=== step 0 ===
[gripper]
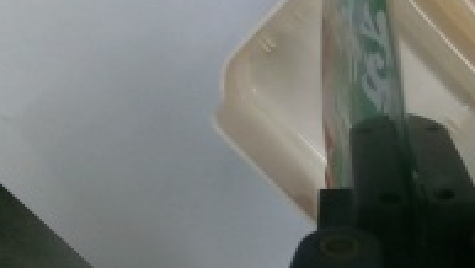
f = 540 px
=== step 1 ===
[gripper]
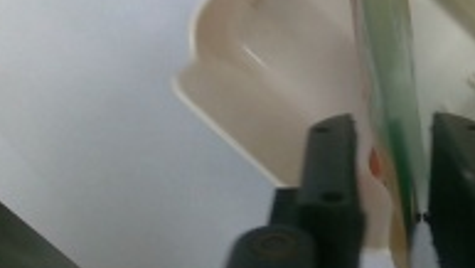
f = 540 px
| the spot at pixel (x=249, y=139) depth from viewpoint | 24.2 centimeters |
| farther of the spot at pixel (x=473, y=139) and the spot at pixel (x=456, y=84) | the spot at pixel (x=456, y=84) |
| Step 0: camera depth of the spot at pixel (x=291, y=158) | 34.0 centimeters |
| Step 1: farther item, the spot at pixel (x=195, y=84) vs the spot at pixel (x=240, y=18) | the spot at pixel (x=240, y=18) |
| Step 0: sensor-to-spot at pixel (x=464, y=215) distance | 7.8 centimeters |
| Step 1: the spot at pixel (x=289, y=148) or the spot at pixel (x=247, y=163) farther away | the spot at pixel (x=247, y=163) |
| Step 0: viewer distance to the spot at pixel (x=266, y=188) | 37.7 centimeters |
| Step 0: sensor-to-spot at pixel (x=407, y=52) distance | 33.9 centimeters |
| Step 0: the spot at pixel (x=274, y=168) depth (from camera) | 30.0 centimeters |
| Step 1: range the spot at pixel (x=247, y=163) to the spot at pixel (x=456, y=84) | 13.0 centimeters |
